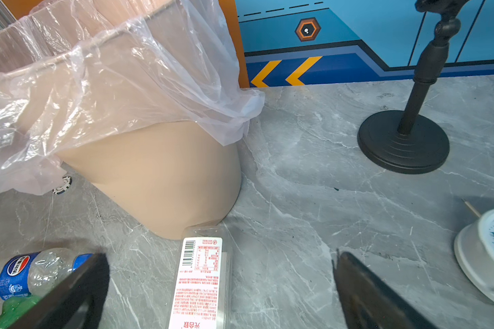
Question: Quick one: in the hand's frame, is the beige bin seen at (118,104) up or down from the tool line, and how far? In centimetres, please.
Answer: up 3.4 centimetres

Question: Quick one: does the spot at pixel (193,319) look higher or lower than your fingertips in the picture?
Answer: lower

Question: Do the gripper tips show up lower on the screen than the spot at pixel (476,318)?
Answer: no

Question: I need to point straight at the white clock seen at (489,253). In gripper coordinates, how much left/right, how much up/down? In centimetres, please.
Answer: right 25.3 centimetres, down 10.4 centimetres

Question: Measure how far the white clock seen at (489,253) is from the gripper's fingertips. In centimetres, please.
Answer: around 28.5 centimetres

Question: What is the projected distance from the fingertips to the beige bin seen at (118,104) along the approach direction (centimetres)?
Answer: around 8.4 centimetres

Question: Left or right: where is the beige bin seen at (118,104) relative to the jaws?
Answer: left

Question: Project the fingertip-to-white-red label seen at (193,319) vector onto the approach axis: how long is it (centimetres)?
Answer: around 7.0 centimetres

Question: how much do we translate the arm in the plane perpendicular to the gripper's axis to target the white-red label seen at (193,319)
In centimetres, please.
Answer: left 2.7 centimetres, down 18.2 centimetres

